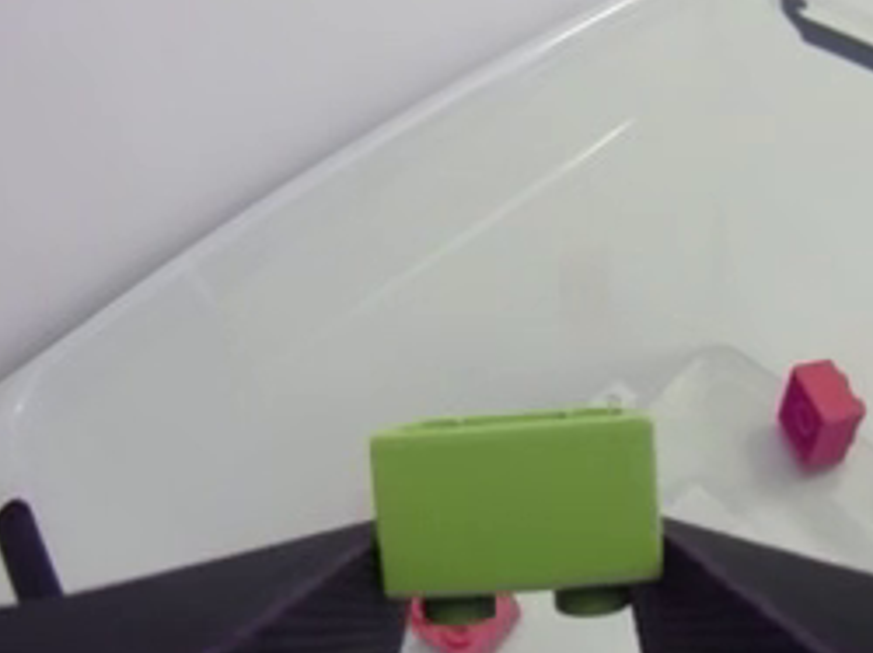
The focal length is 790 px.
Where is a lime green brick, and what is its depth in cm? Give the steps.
Pixel: (518, 497)
Edges: (378, 513), (653, 492)
Span in the image = √((653 - 378)² + (513 - 492)²) = 276 px
Actual span ≈ 3.1 cm
Distance from the camera = focal length × actual span / span in the image = 790 × 3.1 / 276 = 8.9 cm
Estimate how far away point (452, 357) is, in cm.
25.8
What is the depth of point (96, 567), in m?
0.15
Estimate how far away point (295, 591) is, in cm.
6.3
